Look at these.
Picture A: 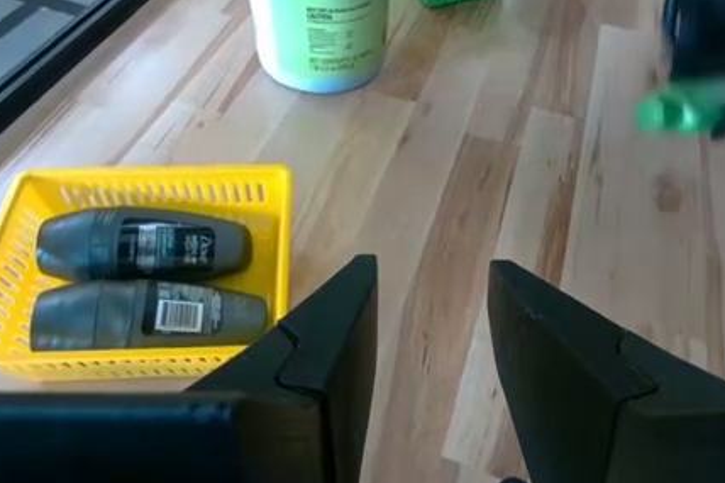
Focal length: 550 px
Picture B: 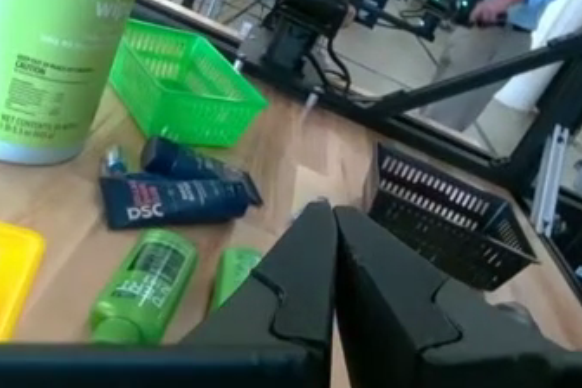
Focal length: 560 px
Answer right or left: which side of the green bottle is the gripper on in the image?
Right

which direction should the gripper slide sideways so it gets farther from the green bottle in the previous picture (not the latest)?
Left

